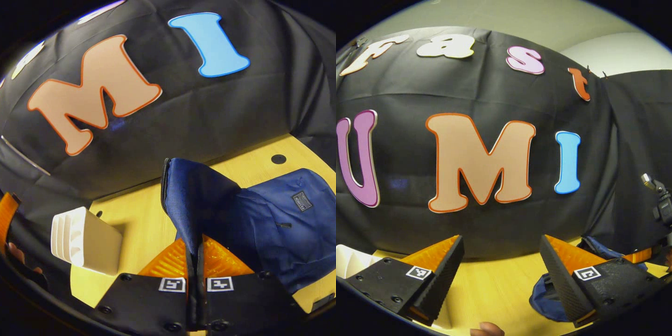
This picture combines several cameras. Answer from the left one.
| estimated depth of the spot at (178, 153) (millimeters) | 501 |
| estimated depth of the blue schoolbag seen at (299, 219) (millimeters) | 179 |
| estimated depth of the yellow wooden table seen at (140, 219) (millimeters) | 510 |
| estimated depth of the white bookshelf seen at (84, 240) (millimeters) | 338 |
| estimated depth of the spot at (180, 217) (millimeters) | 125 |
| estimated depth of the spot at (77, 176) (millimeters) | 541 |
